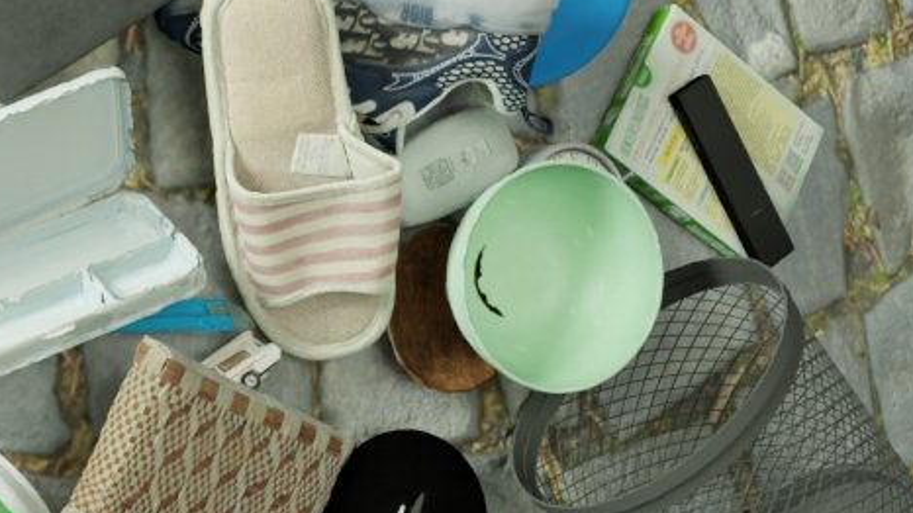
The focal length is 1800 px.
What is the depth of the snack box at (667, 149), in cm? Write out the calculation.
Endpoints: (627, 66), (793, 208)
Physical span: about 16.2 cm
Span in pixels = sqrt((793 - 627)^2 + (208 - 66)^2) = 218 px
Depth = focal length * physical span / span in pixels = 1800 * 16.2 / 218 = 133.8 cm
